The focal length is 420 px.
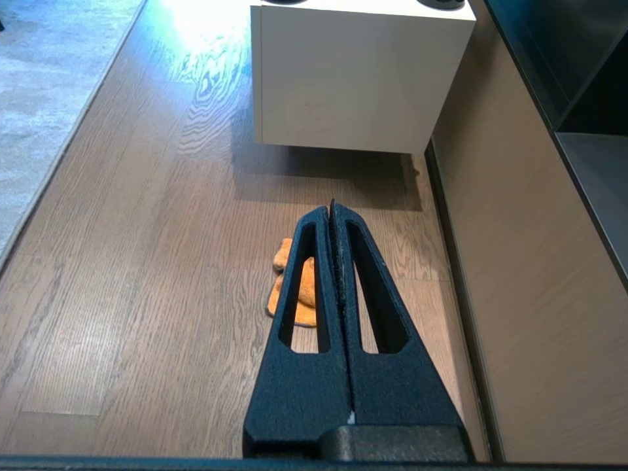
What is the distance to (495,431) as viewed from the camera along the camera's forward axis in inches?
26.42

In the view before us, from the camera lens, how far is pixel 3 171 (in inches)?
36.65

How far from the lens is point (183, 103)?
3.773 feet

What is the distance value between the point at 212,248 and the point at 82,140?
480mm

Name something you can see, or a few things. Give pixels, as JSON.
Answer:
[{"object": "cloth", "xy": [304, 290]}]

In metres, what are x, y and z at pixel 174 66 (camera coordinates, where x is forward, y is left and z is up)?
(1.247, 0.426, 0.514)

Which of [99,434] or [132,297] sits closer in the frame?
[99,434]

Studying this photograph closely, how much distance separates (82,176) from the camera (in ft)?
3.132

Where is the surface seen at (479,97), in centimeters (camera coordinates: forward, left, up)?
(81.2, -31.4, 26.5)

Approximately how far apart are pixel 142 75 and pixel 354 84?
730 millimetres

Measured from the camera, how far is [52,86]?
113.3cm

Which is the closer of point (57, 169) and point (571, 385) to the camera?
point (571, 385)

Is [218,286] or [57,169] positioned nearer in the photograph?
[218,286]

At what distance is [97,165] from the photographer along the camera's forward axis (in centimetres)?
97.8

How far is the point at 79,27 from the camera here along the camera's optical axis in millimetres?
1327

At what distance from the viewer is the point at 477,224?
2.561 ft

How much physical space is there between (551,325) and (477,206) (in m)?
0.285

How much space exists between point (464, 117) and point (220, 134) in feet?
1.956
